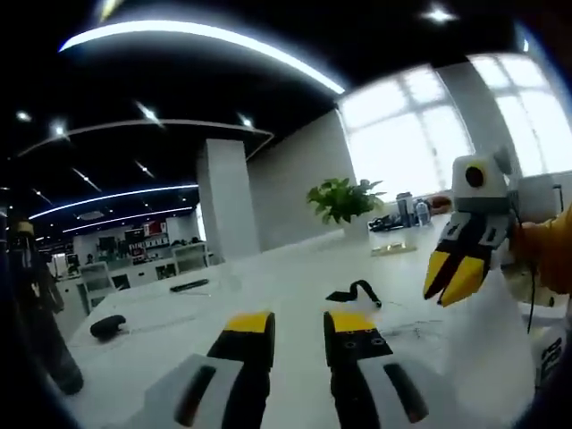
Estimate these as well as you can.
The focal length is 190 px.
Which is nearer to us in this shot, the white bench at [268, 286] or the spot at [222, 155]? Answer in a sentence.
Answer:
Comparing the white bench at [268, 286] with the spot at [222, 155], the nearer to the camera is the white bench at [268, 286].
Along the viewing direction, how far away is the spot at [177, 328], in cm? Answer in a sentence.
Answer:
The spot at [177, 328] lies at roughly 24.2 centimeters from the camera.
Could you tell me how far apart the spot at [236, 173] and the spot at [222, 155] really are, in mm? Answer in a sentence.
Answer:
The distance of the spot at [236, 173] from the spot at [222, 155] is about 393 millimeters.
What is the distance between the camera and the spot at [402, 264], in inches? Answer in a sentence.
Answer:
The camera is separated from the spot at [402, 264] by 15.3 inches.
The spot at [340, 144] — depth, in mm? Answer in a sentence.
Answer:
Looking through the camera, the spot at [340, 144] is about 2454 millimeters away.
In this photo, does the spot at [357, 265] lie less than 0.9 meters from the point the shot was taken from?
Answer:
Yes.
